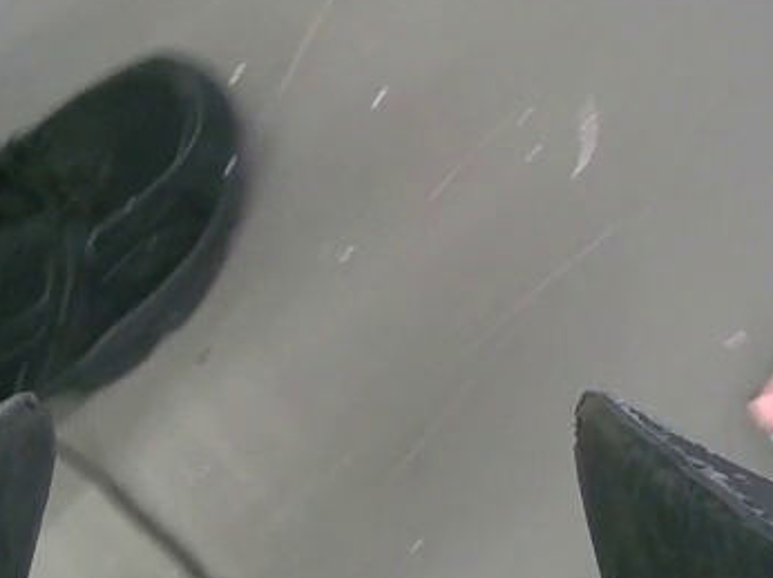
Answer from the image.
**Question:** The gripper should line up with the shoe at (50, 266); which way should it move sideways?
[A] left [B] right
**Answer:** A

**Question:** Does forward motion of 6.4 centimeters put the gripper's fingertips on the far side of the point level with the shoe at (50, 266)?
[A] No [B] Yes
**Answer:** A

